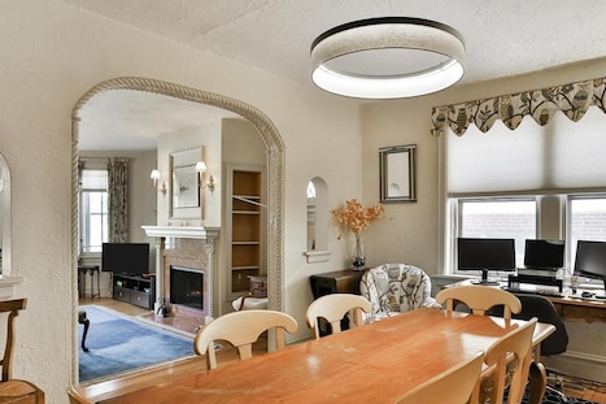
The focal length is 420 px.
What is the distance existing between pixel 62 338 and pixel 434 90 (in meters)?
2.67

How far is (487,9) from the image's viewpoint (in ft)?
8.75

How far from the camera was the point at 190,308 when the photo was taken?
5.82 metres

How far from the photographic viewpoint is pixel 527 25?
2.85 metres

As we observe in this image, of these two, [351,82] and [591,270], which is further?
[591,270]

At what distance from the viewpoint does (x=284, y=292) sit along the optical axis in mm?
4039

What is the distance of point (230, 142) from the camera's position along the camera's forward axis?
5.67 meters

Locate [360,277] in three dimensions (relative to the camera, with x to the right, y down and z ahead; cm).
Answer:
(61, 80, 439)

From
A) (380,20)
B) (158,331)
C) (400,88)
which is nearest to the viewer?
(380,20)

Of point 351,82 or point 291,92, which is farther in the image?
point 291,92

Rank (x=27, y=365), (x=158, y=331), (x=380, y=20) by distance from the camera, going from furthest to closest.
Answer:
(x=158, y=331)
(x=27, y=365)
(x=380, y=20)

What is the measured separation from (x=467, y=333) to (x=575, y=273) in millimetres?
1773

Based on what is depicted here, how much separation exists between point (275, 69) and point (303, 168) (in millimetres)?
945

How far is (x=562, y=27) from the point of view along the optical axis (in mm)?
2858

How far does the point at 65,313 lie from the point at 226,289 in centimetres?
281

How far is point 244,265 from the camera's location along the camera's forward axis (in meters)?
5.81

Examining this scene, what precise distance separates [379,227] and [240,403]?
11.8 feet

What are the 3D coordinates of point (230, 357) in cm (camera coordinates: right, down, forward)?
(-72, 157, 424)

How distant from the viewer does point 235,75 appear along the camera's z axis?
377cm

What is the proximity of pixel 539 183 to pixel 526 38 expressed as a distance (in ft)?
4.22

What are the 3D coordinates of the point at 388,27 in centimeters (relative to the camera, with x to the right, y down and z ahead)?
(33, -66, 163)

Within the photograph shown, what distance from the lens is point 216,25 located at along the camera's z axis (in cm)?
311

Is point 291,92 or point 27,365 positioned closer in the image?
point 27,365
